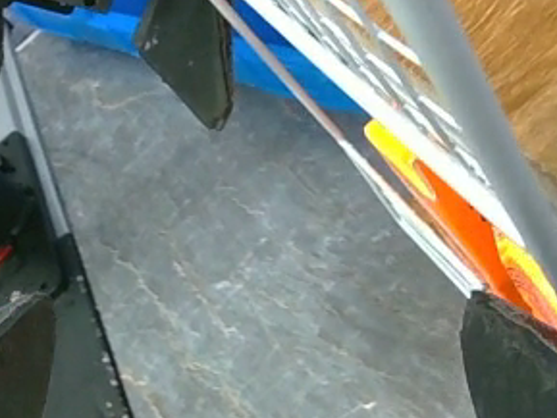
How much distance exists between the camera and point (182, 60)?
29.1 centimetres

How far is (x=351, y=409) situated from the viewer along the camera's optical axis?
369mm

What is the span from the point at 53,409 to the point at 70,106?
275 mm

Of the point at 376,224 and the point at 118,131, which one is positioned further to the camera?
the point at 118,131

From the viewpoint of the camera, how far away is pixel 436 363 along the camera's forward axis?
0.36 m

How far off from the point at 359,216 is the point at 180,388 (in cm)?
14.2

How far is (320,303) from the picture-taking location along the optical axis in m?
0.41

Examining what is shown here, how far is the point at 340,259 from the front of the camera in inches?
16.45

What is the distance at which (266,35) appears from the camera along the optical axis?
512 mm

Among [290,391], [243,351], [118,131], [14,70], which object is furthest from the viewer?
[14,70]

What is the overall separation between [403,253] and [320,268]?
0.160ft

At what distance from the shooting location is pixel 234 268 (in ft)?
1.49

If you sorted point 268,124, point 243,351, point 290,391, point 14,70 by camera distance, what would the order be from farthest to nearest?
point 14,70
point 268,124
point 243,351
point 290,391

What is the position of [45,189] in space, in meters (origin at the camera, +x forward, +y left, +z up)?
(0.596, 0.185, 0.015)

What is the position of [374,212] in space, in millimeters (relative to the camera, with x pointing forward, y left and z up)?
(421, -54, -2)

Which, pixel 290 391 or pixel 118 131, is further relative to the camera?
pixel 118 131

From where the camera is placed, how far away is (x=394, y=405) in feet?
1.18

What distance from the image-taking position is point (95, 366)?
470 mm

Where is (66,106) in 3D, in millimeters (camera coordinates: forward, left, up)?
(643, 181, 87)

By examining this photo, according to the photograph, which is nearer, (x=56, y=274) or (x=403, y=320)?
(x=403, y=320)

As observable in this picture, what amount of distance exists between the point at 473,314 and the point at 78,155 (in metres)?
0.50

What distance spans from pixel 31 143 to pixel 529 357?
23.10 inches

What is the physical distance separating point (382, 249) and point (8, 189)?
305 mm
